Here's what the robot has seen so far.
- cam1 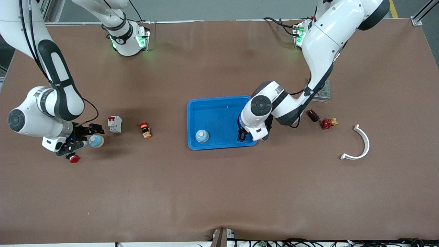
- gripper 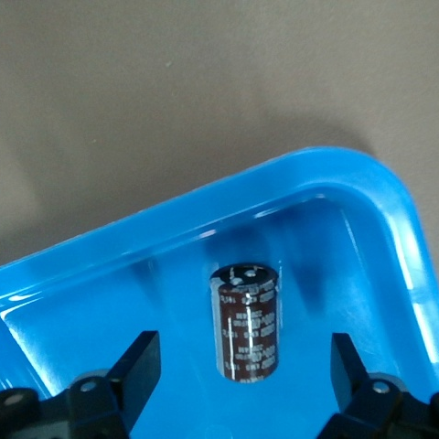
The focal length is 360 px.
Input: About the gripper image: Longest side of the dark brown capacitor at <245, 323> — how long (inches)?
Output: 2.1
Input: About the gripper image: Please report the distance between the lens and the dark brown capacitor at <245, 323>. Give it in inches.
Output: 5.8
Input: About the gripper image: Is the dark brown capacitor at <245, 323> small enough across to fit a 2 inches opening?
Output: yep
